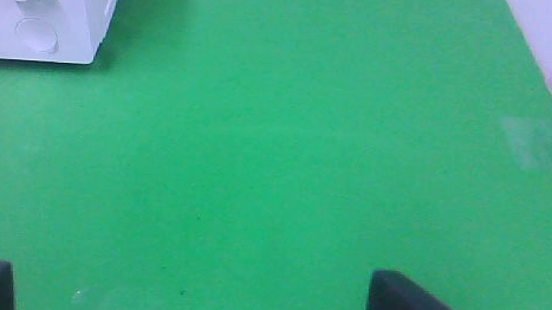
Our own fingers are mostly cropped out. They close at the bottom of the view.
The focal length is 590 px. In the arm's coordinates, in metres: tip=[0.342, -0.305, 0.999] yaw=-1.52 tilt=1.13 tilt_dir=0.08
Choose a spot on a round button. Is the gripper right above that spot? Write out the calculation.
Round button: pixel (34, 32)
Spot straight below the gripper: below the image
Error right in the image ≈ -0.138 m
Error up in the image ≈ 0.361 m
Image right, in the arm's axes = (cos(yaw), sin(yaw)) = (cos(-1.52), sin(-1.52)) = (0.051, -0.999)
Image up, in the arm's axes = (-sin(yaw), cos(yaw)) = (0.999, 0.051)
Move = error right × image right + error up × image up = -0.138 × (0.051, -0.999) + 0.361 × (0.999, 0.051) = (0.354, 0.156) m
New position = tip + move = (0.342, -0.305) + (0.354, 0.156) = (0.696, -0.149) m
Distance to move = √(0.354² + 0.156²) = 0.387 m
Lined up (within 0.02 m)? 0.387 ≥ 0.02, so no
